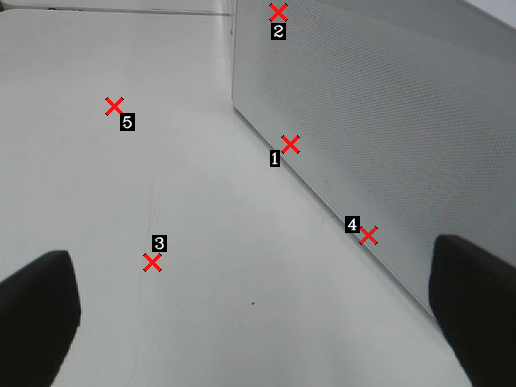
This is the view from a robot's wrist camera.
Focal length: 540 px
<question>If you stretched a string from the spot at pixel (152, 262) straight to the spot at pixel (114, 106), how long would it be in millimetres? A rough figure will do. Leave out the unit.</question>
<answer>228</answer>
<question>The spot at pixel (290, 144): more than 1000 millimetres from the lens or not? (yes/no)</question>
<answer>No.</answer>
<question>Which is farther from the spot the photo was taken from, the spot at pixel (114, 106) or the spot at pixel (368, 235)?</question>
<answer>spot at pixel (114, 106)</answer>
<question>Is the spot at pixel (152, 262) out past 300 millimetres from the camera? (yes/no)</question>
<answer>Yes.</answer>
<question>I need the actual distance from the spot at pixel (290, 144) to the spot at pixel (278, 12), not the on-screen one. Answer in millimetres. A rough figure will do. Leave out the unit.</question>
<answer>129</answer>
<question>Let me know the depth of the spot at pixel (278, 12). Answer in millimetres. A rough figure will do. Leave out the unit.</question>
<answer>458</answer>
